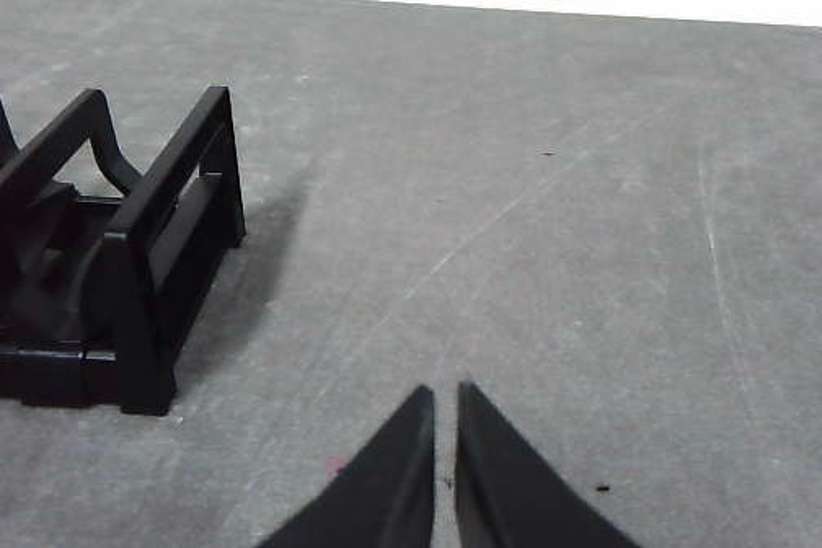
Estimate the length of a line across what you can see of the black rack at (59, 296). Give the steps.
Real size ≈ 12.5 cm
Edge pixels: (73, 405), (77, 97)
Apparent size = √((77 − 73)² + (405 − 97)²) = 308 px
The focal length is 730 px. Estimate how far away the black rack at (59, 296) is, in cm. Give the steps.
Distance from the camera = focal length × real size / apparent size = 730 × 12.5 / 308 = 29.6 cm
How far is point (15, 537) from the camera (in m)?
0.225
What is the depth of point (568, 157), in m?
0.457
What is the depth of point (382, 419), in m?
0.273
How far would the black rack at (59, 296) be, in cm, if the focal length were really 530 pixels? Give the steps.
Distance from the camera = focal length × real size / apparent size = 530 × 12.5 / 308 = 21.5 cm
